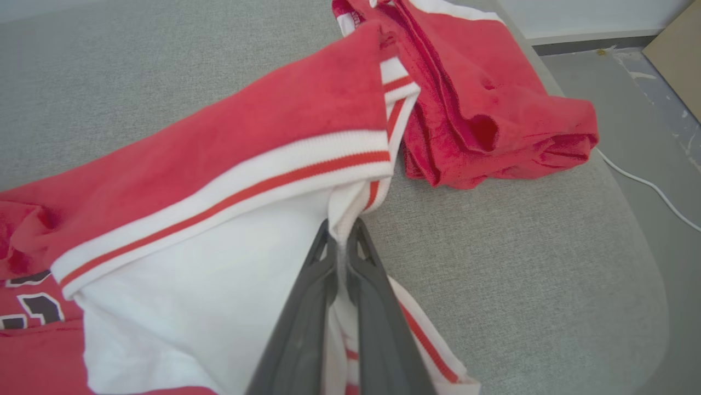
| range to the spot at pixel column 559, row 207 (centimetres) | 20 |
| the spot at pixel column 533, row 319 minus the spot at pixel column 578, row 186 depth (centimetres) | -3 |
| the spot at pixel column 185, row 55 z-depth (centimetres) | 23 |
